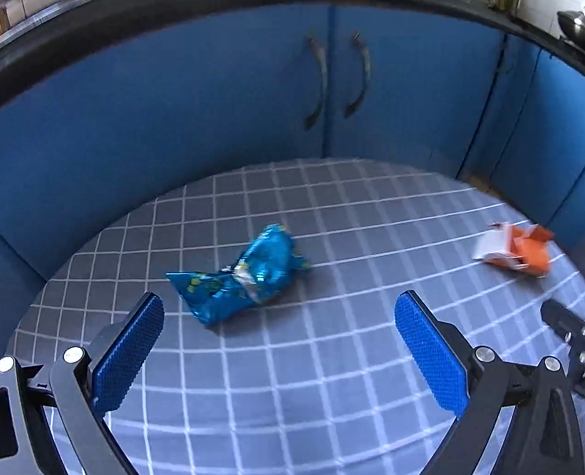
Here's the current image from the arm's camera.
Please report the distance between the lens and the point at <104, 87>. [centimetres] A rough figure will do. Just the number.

14

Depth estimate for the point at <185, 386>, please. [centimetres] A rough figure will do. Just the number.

14

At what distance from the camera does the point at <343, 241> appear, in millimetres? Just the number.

202

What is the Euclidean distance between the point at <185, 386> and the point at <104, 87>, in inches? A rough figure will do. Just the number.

8

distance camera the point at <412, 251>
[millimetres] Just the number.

197

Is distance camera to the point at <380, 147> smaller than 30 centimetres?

no

